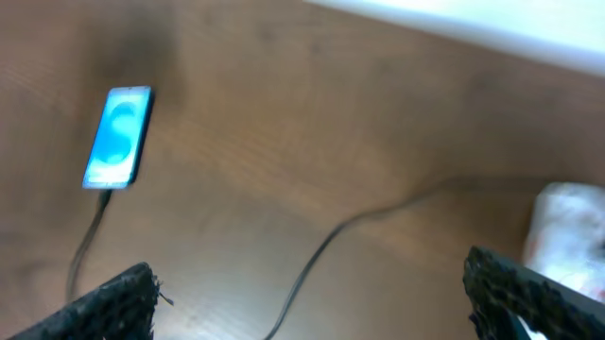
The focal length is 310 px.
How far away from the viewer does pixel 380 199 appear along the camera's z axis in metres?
0.393

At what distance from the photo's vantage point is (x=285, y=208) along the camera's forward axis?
402 millimetres

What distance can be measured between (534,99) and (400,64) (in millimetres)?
188

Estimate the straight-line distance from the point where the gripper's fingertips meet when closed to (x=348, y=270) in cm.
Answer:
29.2

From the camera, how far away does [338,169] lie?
1.356 feet

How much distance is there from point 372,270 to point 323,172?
0.138m

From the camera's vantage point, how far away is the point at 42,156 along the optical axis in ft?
1.533

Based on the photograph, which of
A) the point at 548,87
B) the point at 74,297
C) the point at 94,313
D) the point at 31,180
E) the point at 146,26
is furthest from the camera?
the point at 146,26

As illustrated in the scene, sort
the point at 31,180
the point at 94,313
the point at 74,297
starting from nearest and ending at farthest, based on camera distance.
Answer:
the point at 94,313, the point at 74,297, the point at 31,180

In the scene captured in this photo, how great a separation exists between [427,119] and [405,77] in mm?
74

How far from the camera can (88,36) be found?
1.788ft

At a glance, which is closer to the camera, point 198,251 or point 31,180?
point 198,251

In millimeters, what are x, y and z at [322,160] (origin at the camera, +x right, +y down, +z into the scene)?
(32, -12, 420)

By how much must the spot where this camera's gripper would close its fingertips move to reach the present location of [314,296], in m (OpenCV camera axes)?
(0.017, 0.116, 0.267)

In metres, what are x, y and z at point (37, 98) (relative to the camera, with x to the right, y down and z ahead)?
(-0.438, -0.117, 0.507)

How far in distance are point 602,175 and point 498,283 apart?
44.1 centimetres

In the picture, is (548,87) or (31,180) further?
(31,180)

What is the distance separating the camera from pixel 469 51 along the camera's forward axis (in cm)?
45.6

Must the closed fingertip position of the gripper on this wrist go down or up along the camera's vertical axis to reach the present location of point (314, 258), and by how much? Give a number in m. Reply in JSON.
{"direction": "down", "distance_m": 0.075}

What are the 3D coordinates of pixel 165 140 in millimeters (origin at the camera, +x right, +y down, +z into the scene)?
(-199, -42, 455)

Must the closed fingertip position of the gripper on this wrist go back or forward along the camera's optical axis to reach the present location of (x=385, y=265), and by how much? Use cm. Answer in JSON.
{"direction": "forward", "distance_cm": 27.1}

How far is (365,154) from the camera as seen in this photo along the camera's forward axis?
41.7 cm

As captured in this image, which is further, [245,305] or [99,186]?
[99,186]

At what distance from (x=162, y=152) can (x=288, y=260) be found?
24.3 centimetres

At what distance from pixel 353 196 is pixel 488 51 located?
304 millimetres

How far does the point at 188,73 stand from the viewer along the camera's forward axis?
49.4 cm

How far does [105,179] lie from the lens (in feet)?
1.416
